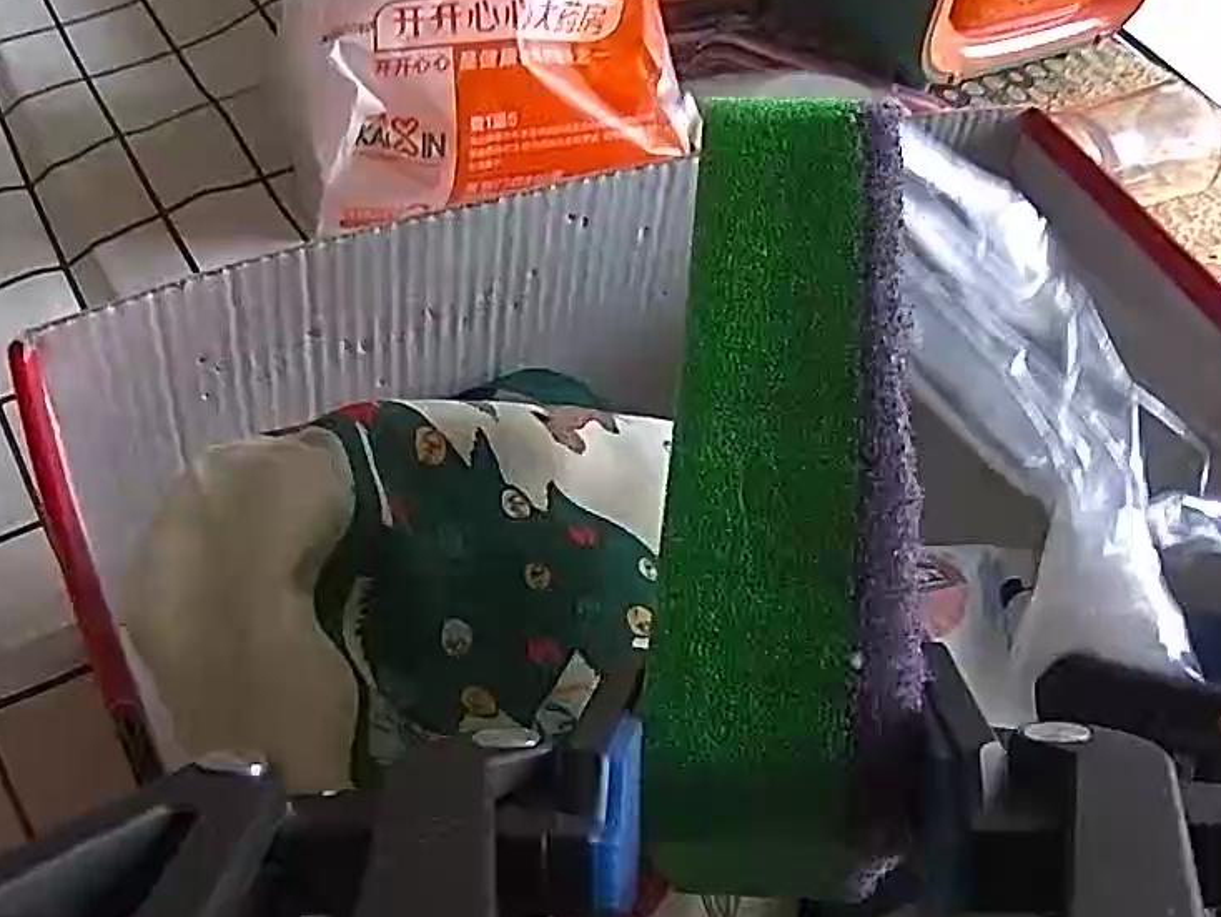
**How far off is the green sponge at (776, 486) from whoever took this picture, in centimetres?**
Roughly 13.8 cm.

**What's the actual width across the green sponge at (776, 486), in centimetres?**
2.8 cm or so.

